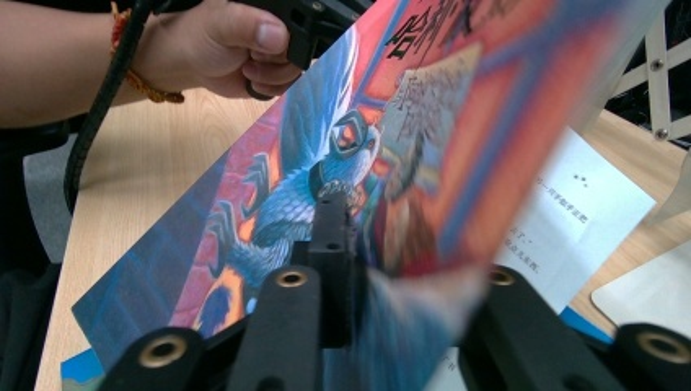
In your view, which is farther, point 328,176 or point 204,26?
point 204,26

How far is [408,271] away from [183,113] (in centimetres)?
42.4

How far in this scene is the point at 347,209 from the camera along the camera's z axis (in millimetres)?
108

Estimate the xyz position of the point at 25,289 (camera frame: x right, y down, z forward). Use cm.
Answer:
(-27.5, 8.1, 30.3)

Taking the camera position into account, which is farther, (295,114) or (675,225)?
(675,225)

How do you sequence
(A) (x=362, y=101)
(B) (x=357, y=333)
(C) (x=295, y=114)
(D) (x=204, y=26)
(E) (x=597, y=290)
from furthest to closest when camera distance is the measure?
(E) (x=597, y=290) → (D) (x=204, y=26) → (C) (x=295, y=114) → (A) (x=362, y=101) → (B) (x=357, y=333)

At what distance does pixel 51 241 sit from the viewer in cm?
111.7

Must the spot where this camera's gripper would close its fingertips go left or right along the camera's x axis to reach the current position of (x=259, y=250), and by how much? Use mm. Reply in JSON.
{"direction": "left", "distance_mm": 40}

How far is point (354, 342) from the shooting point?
8.5 cm

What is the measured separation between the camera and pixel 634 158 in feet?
1.206

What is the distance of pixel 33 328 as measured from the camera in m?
0.283

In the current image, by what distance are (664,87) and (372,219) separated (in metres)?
0.349

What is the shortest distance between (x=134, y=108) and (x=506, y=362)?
0.493 metres

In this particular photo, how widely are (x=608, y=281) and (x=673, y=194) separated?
0.076 m

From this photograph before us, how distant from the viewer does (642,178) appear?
13.55 inches

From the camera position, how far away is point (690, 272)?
0.858ft

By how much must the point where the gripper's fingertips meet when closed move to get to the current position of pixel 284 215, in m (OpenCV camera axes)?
(-0.031, 0.001, 0.019)

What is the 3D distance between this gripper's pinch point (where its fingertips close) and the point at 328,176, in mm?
26

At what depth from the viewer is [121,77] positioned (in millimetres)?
265

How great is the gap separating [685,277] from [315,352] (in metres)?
0.329

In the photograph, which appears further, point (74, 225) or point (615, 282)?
point (74, 225)

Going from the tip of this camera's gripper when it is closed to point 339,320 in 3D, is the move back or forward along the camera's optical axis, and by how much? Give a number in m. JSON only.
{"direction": "back", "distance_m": 0.032}

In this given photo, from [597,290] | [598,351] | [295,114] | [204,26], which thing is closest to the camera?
[598,351]

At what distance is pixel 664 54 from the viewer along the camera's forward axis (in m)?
0.295

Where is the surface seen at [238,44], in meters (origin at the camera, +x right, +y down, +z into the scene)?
(-0.066, -0.094, 0.220)

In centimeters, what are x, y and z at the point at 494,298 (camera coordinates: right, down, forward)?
(2.8, 1.9, 6.5)

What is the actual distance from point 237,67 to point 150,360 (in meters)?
0.227
